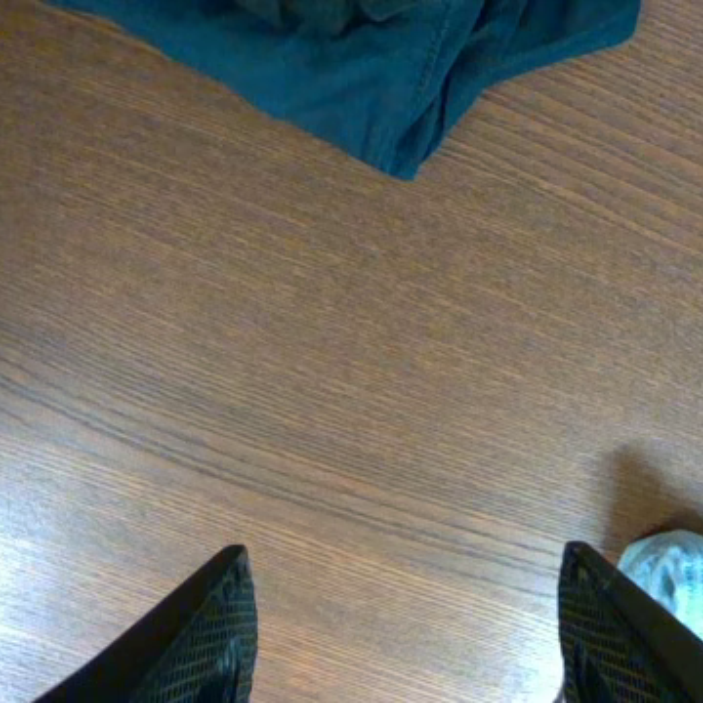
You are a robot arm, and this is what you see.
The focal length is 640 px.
Q1. Hey, is the hand aimed at the fabric at <368, 69> to within about 3 centimetres?
A1. no

Q2. fingertips to the fabric at <368, 69>, forward component along the gripper's pointing direction only in cm? Roughly is fine. Just the number.
A2. 17

